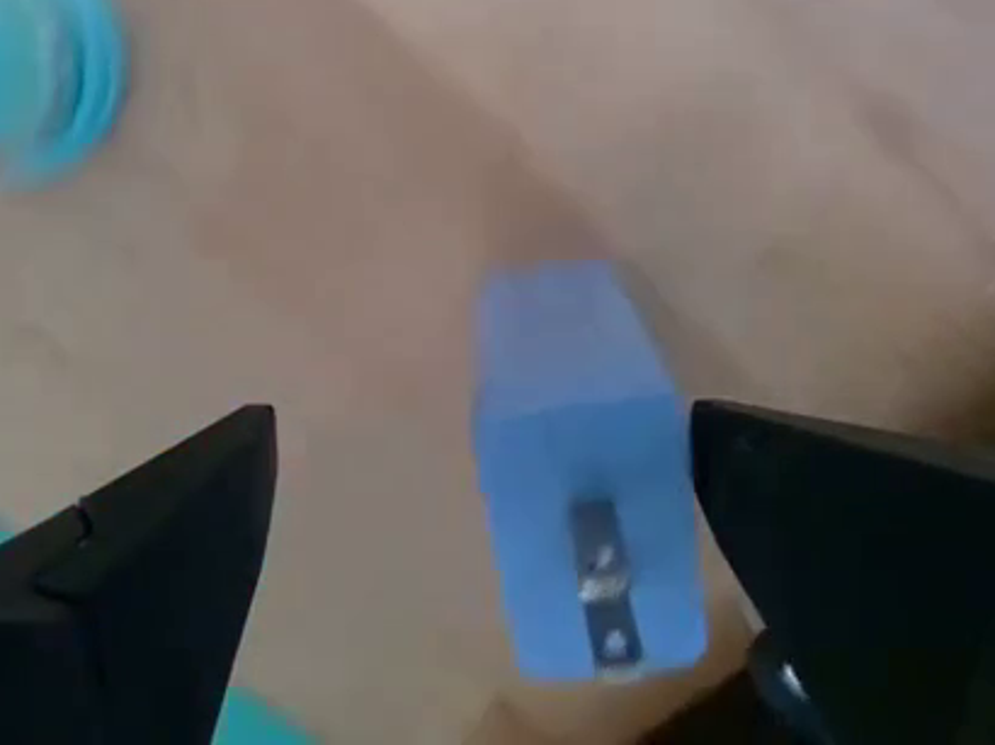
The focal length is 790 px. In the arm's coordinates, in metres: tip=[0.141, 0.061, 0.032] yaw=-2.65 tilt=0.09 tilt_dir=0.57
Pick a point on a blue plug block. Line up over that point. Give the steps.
Blue plug block: pixel (581, 413)
Spot straight below the gripper: (495, 438)
Gap right in the image ≈ 0.011 m
Gap up in the image ≈ 0.009 m
Image right, in the arm's axes = (cos(yaw), sin(yaw)) = (cos(-2.65), sin(-2.65)) = (-0.882, -0.472)
Image up, in the arm's axes = (-sin(yaw), cos(yaw)) = (0.472, -0.882)
Move = gap right * image right + gap up * image up = 0.011 * (-0.882, -0.472) + 0.009 * (0.472, -0.882) = (-0.005, -0.013) m
New position = tip + move = (0.141, 0.061) + (-0.005, -0.013) = (0.136, 0.048) m
Distance to move = sqrt((-0.005)^2 + (-0.013)^2) = 0.014 m
Lined up already (within 0.02 m)? 0.014 < 0.02, so yes
